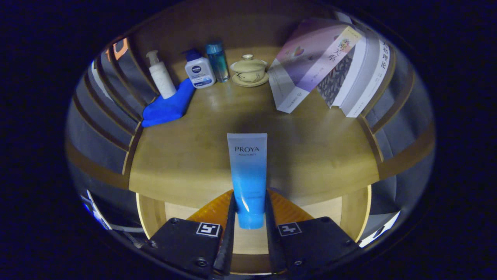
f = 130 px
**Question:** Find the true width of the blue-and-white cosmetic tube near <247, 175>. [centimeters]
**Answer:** 3.1 cm

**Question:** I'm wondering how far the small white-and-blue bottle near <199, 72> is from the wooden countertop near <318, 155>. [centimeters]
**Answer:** 31.8 cm

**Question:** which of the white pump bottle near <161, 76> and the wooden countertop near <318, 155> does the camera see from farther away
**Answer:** The white pump bottle

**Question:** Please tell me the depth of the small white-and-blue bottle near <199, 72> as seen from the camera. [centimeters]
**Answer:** 23.0 cm

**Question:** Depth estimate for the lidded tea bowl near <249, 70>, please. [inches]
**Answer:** 8.3 in

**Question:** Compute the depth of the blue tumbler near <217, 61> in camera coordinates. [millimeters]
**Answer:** 228 mm

